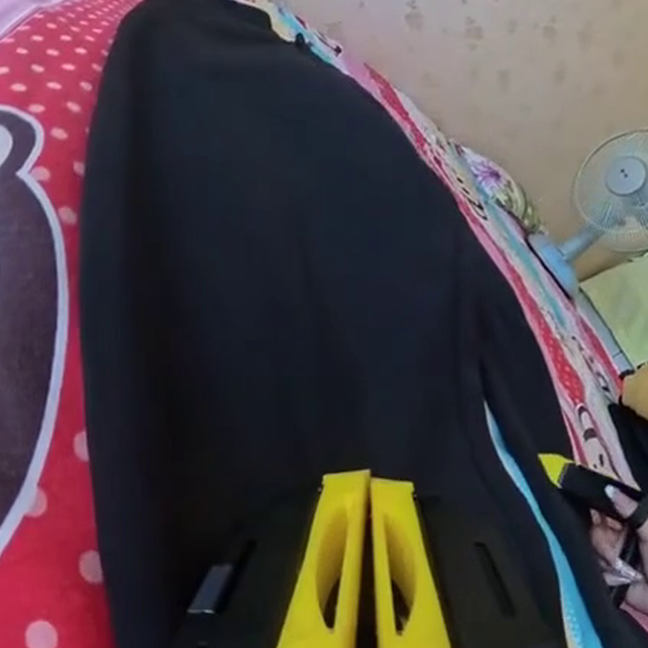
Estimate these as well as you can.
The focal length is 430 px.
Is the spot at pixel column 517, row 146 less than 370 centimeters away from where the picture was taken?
yes
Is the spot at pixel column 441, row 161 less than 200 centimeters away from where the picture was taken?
yes
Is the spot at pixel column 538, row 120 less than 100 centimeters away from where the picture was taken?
no
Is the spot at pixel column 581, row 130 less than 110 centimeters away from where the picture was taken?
no
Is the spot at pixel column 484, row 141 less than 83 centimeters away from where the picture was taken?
no
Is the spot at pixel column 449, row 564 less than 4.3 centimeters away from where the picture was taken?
no
